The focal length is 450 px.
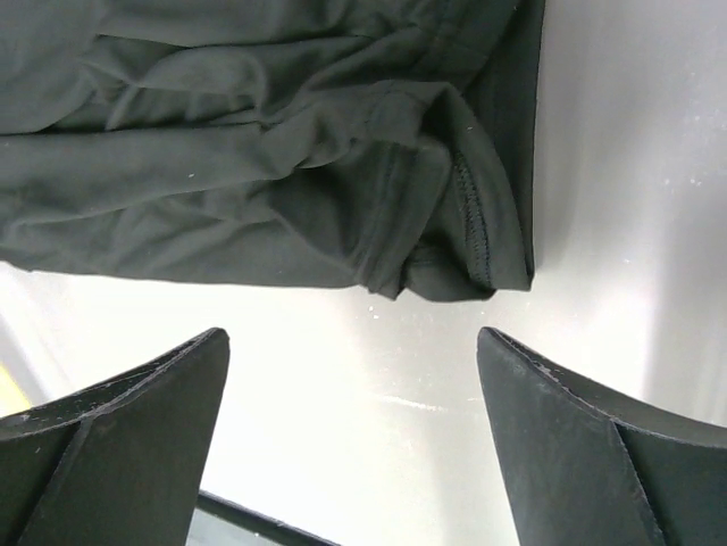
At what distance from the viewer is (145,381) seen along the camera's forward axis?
0.315 ft

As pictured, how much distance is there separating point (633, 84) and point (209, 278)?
22.0 cm

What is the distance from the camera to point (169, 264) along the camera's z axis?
0.27 metres

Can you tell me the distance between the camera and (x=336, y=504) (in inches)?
13.47

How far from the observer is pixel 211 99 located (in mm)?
200

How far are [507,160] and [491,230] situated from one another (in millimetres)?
26

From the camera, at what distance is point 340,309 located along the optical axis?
0.789 ft

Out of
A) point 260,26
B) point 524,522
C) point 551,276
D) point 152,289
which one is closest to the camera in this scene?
point 524,522

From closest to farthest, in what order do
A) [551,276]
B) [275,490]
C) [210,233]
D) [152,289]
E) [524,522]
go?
[524,522], [551,276], [210,233], [152,289], [275,490]

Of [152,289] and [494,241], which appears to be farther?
[152,289]

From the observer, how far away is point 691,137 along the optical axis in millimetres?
137

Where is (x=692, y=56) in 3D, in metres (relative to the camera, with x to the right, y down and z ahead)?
(0.096, -0.064, 0.128)

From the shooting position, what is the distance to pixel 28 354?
0.49 meters

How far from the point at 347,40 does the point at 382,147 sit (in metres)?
0.04

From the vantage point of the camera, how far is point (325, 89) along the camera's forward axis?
5.91 inches

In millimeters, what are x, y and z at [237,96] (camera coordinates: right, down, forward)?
(-54, -77, 190)

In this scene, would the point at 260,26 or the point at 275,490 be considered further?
the point at 275,490

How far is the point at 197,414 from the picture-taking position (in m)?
0.12

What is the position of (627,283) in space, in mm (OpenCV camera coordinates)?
(99, 3, 166)

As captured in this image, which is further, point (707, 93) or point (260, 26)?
point (260, 26)

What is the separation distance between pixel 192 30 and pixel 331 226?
8.7 centimetres

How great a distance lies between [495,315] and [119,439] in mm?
158
